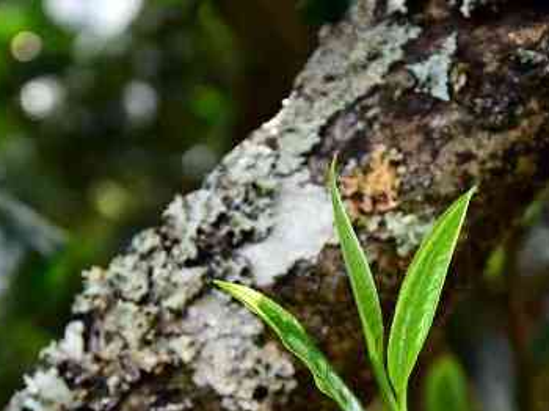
**What is the maximum extent of the young green leaf at [359, 283]? Tell me briefly.**
The span of the young green leaf at [359, 283] along its longest direction is 0.043m.

**Tell me how far into the scene the young green leaf at [359, 283] sits, measured from the camera. Tell me briefly.**
The young green leaf at [359, 283] is at a depth of 0.315m.

**What's the as-the-crow-flies distance from the young green leaf at [359, 283] to the young sprout at [381, 363]? Tell me briefly.**
The distance from the young green leaf at [359, 283] to the young sprout at [381, 363] is 0.015m.

